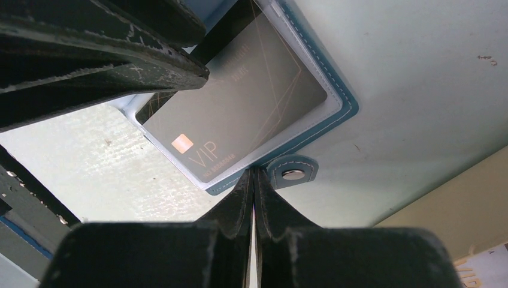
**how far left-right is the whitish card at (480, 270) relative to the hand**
11.8 cm right

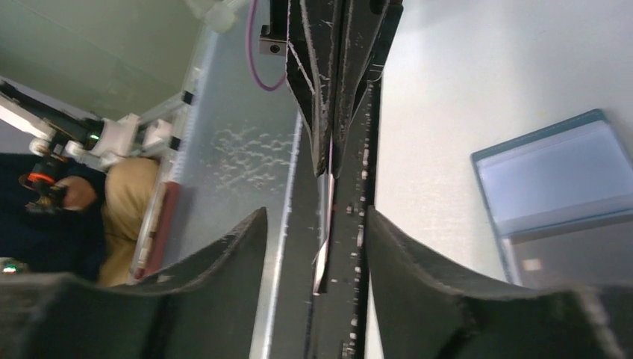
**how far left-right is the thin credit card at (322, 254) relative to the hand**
0.6 cm right

